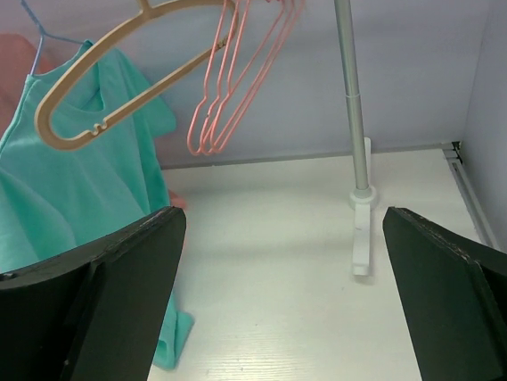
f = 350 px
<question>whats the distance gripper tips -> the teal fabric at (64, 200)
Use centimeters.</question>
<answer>41.5 centimeters, roughly.</answer>
